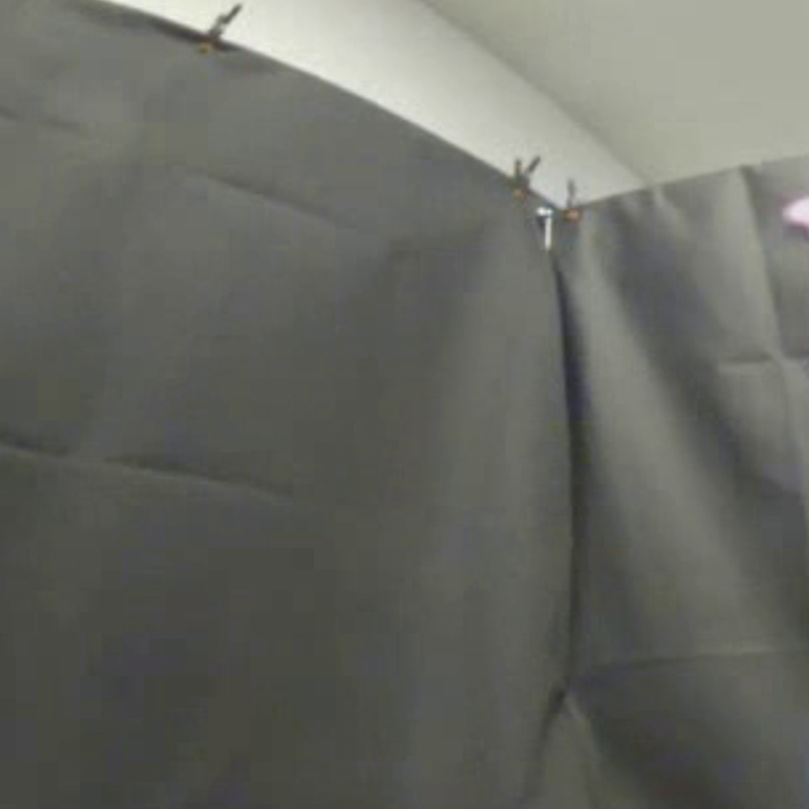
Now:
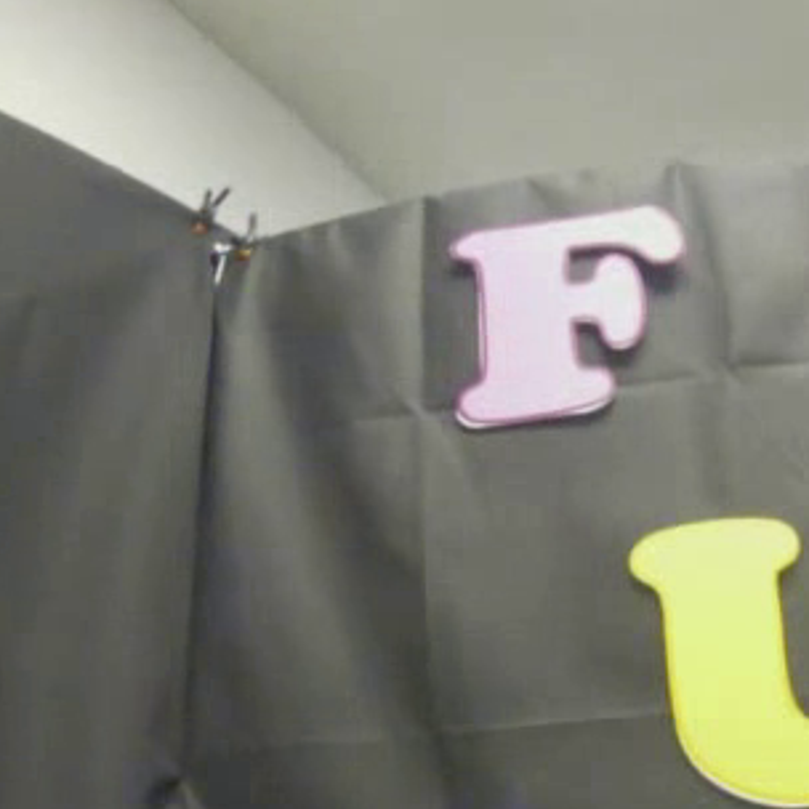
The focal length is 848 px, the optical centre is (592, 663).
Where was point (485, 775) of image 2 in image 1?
out of view
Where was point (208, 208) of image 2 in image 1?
[523, 175]
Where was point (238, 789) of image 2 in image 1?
[622, 699]
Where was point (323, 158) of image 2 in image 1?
[574, 132]
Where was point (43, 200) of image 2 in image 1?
[385, 161]
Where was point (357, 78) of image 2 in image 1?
[598, 55]
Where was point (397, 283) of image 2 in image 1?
[734, 243]
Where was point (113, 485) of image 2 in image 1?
[493, 421]
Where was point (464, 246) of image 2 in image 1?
[796, 211]
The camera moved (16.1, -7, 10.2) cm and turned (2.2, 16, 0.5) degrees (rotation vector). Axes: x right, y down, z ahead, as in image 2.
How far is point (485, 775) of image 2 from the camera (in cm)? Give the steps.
In image 1: out of view, so can't triangulate
Depth ≈ 87.8 cm
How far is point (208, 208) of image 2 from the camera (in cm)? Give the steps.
In image 1: (523, 175)
Lens distortion: too large to triangulate
Depth ≈ 112.1 cm
